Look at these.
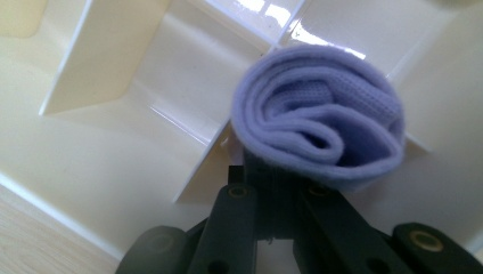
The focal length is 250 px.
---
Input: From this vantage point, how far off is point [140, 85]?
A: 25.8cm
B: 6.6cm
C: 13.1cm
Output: C
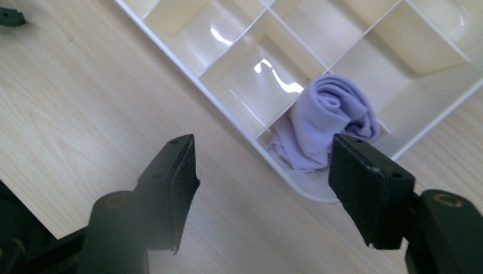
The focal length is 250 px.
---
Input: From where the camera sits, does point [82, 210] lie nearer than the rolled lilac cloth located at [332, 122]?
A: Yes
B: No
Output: B
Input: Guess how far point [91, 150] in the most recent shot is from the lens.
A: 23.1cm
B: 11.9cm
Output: A
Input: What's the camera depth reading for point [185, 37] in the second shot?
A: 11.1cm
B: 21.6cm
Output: B
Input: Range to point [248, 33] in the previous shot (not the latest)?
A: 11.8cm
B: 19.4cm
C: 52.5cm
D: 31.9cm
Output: A
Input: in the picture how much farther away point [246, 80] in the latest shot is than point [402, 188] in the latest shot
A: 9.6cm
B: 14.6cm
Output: B
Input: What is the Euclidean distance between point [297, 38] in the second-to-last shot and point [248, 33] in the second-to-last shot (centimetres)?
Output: 2.3cm
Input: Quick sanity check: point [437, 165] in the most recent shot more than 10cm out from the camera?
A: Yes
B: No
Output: A
